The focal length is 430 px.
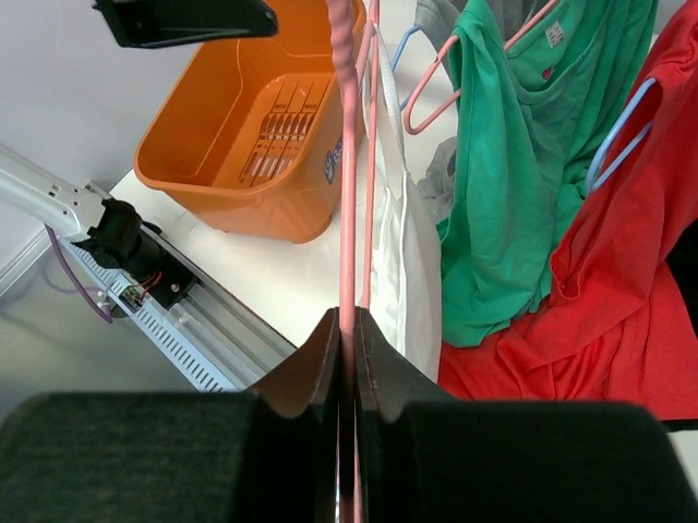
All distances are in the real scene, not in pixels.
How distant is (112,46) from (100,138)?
17.5cm

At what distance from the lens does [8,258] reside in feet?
2.69

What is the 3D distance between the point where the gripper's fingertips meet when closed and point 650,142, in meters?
0.22

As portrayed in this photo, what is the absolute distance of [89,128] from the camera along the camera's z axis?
814mm

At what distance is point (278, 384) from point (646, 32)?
0.56 m

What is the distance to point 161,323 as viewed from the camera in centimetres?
65.8

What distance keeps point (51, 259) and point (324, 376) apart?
914 mm

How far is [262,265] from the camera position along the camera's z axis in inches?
25.84

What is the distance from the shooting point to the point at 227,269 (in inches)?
26.48

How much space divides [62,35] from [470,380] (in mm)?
841

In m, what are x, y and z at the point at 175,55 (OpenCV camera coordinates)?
(-0.356, -0.432, 0.857)

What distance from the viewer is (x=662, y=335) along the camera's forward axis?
1.308 ft

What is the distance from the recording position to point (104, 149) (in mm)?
855

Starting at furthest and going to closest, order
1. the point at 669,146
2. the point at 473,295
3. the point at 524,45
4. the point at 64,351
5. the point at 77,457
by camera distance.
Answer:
1. the point at 64,351
2. the point at 473,295
3. the point at 524,45
4. the point at 669,146
5. the point at 77,457

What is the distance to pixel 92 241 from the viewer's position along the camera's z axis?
58.0 cm

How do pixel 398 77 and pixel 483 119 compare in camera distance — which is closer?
pixel 483 119

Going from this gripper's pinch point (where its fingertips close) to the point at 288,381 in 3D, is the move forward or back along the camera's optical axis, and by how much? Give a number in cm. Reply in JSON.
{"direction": "back", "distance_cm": 6.8}

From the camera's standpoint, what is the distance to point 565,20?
38.1 centimetres

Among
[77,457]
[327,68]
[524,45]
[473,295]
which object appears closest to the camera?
[77,457]

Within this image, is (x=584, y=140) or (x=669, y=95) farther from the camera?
(x=584, y=140)

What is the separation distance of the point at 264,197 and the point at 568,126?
355 mm

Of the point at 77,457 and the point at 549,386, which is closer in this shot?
the point at 77,457

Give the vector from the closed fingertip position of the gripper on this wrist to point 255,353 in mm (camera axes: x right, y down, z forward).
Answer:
(-130, 102, 440)

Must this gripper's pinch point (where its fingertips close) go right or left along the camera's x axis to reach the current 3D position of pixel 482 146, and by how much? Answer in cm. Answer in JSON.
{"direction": "right", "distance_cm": 10.0}

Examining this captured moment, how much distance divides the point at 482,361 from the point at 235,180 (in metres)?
0.50

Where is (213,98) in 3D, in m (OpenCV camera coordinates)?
(-0.231, -0.285, 0.715)

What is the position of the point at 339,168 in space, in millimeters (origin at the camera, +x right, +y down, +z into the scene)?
(-16, -146, 628)
